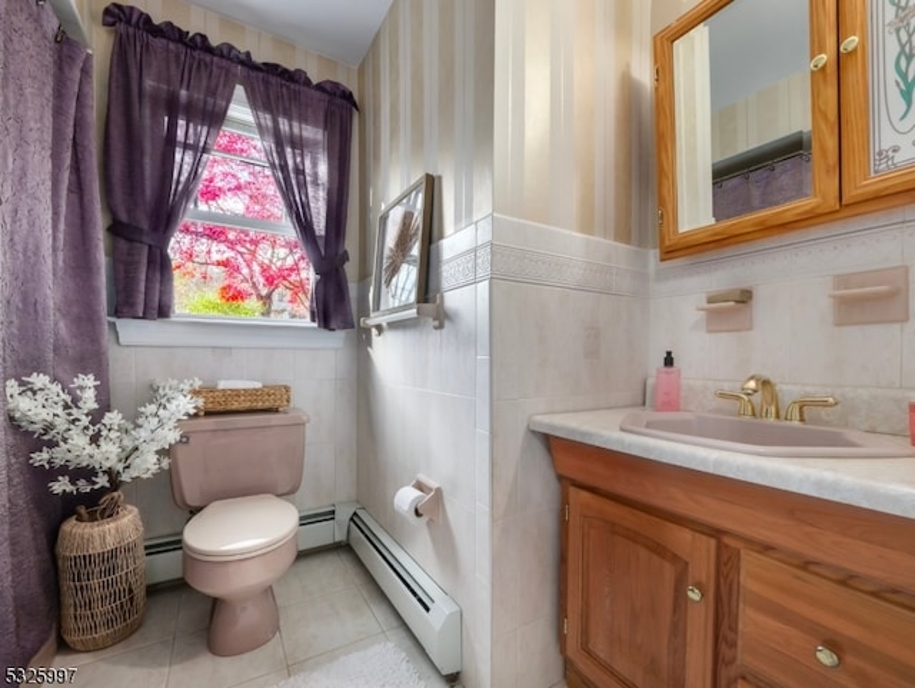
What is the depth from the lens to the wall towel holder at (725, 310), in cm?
128.2
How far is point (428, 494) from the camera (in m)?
1.43
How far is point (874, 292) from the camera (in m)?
1.00
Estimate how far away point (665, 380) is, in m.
1.36
